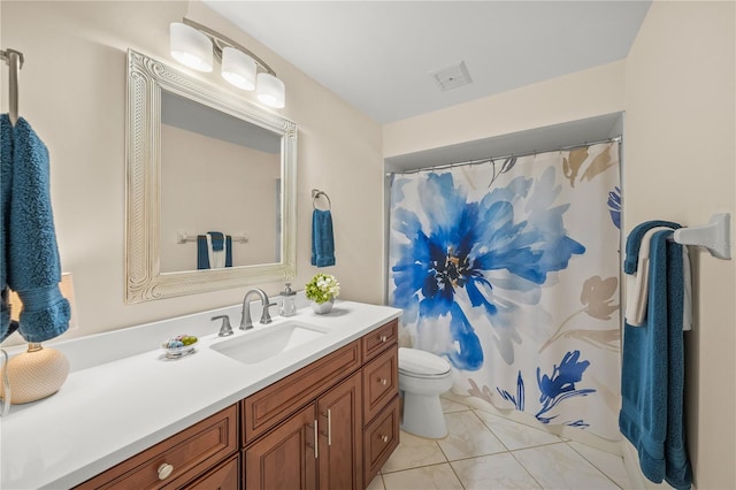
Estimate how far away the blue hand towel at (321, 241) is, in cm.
173.7
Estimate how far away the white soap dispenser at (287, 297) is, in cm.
149.3
